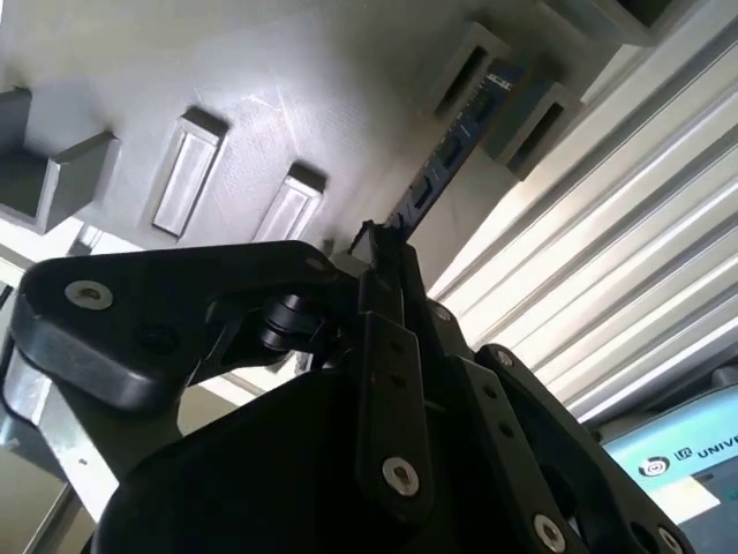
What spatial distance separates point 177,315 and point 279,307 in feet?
0.09

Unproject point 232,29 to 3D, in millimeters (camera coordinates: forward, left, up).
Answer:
(169, 51, 92)

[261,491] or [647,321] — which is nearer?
[261,491]

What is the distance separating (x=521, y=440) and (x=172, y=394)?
59 mm

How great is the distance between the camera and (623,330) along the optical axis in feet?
0.84

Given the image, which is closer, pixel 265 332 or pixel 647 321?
pixel 265 332

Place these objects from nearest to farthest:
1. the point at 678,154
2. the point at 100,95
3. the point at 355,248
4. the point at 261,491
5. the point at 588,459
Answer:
the point at 261,491 → the point at 588,459 → the point at 355,248 → the point at 100,95 → the point at 678,154

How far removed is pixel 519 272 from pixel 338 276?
14.3cm

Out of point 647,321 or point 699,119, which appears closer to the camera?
point 699,119

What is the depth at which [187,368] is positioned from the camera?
70 mm

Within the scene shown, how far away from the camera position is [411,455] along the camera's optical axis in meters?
0.07

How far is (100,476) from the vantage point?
0.06 meters

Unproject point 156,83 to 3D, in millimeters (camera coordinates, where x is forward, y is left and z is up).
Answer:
(179, 83, 76)

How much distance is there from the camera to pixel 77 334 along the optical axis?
0.215ft

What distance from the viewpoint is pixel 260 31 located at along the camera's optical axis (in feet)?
0.56

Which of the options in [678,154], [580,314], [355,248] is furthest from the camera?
[580,314]

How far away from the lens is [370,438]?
0.219 ft

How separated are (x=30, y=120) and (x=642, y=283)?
296 mm

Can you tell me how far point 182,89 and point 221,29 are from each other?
0.03 meters

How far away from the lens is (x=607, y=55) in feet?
0.57

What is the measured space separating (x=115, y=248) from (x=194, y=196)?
6.0 centimetres

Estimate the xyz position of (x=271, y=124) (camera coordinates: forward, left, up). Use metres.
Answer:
(0.187, 0.040, 0.063)

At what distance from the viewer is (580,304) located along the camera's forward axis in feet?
0.80
